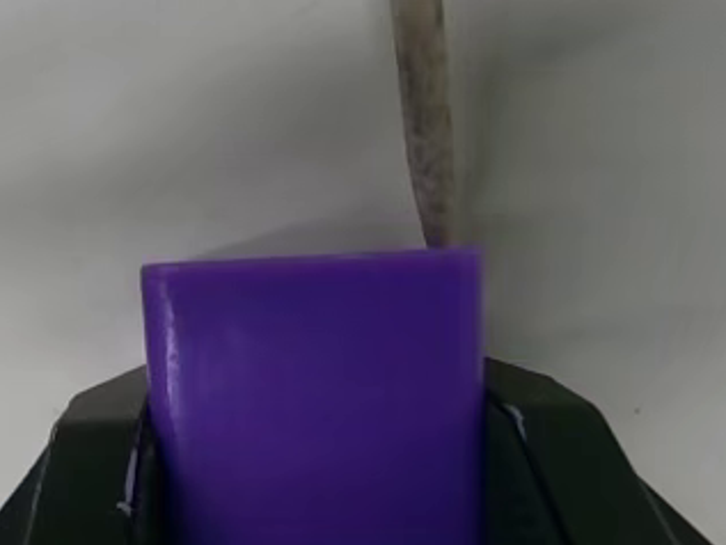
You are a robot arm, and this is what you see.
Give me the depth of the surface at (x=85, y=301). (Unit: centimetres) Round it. About 10 centimetres.
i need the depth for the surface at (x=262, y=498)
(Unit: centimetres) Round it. About 7 centimetres.
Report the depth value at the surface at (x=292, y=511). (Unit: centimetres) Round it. About 8 centimetres.
